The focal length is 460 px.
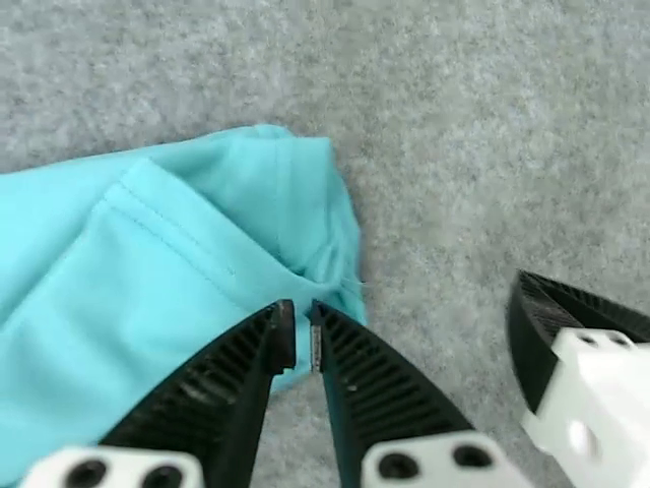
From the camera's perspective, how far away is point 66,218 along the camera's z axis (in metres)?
0.167

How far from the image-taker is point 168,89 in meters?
0.194

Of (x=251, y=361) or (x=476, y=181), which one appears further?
(x=476, y=181)

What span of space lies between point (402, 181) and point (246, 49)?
0.304ft

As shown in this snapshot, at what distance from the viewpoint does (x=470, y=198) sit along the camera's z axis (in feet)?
0.756

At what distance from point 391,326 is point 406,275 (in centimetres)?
2.5

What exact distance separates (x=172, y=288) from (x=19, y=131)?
0.282 feet

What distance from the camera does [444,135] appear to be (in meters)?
0.228

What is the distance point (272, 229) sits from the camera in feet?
0.617

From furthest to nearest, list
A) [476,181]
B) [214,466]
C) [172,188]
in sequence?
1. [476,181]
2. [172,188]
3. [214,466]

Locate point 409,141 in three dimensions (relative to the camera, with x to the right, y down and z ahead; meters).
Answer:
(0.047, -0.046, 0.222)

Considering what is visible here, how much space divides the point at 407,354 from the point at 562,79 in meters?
0.169

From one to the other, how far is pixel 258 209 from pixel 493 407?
0.151 m

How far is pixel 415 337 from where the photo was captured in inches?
8.61

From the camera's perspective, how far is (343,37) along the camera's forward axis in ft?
0.715

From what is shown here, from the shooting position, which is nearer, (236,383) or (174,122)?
(236,383)

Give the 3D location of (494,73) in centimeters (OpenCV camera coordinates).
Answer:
(9.3, -8.4, 23.8)

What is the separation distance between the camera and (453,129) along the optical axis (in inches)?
9.03

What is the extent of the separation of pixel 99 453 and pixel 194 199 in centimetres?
10.8

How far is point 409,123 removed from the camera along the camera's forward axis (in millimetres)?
223

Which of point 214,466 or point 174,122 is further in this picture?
point 174,122

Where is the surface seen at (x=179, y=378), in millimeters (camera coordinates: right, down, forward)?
(-27, 29, 94)

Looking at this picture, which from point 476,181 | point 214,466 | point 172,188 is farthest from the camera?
point 476,181
